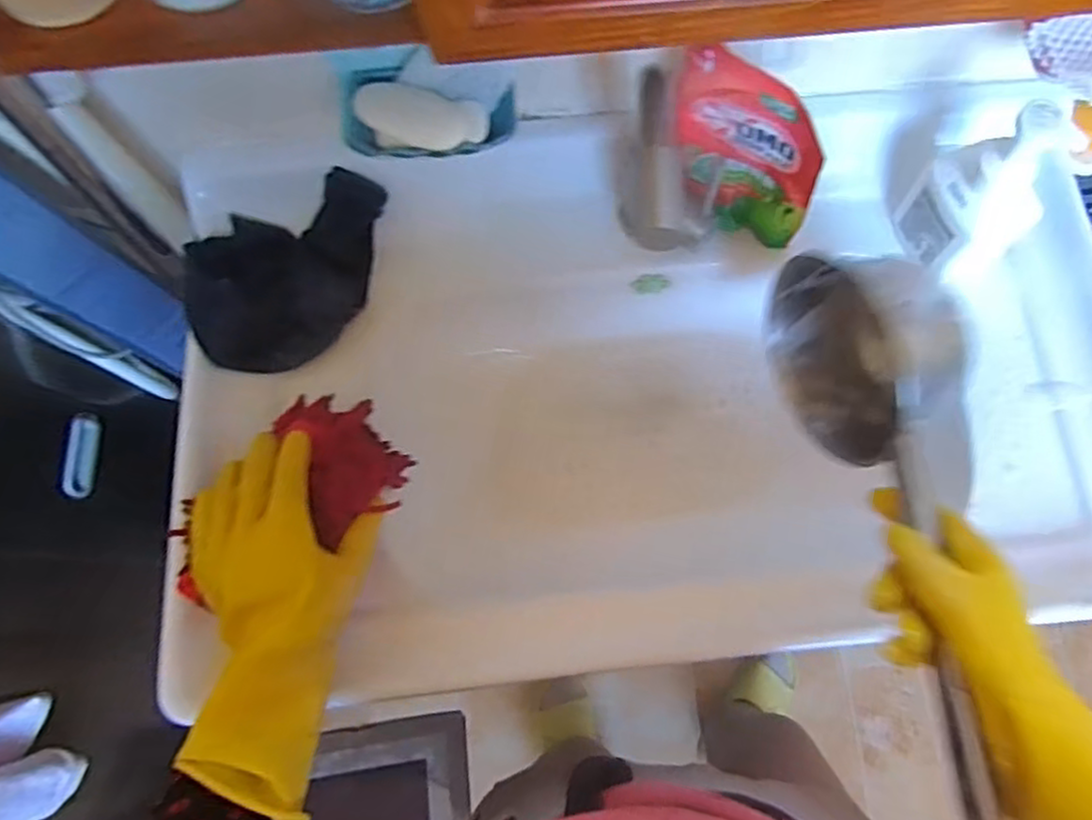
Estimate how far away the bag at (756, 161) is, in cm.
55.6
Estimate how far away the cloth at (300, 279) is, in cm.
60.8
